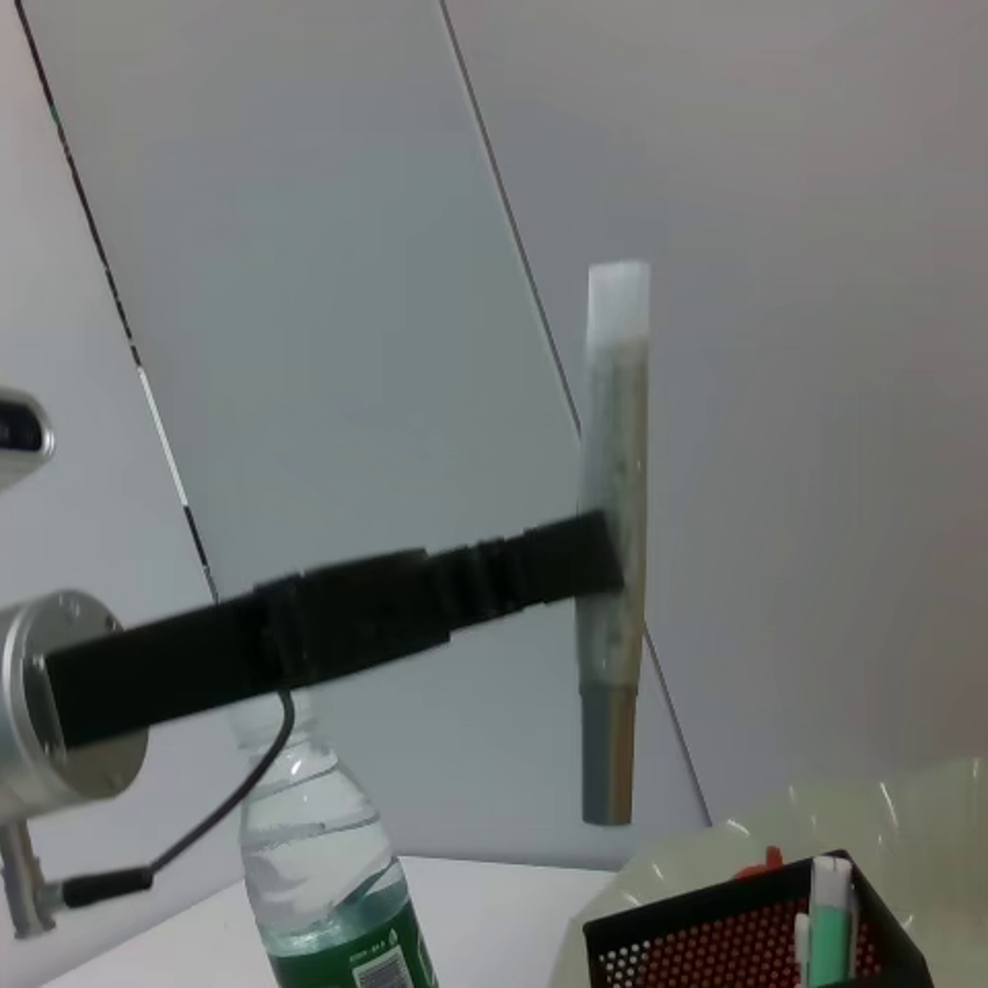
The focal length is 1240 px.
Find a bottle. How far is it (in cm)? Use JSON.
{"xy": [326, 879], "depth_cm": 46.9}
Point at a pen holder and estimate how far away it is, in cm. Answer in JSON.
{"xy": [723, 935], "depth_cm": 33.0}
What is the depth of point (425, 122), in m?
0.648
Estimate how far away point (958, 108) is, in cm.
45.2
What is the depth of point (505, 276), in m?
0.635
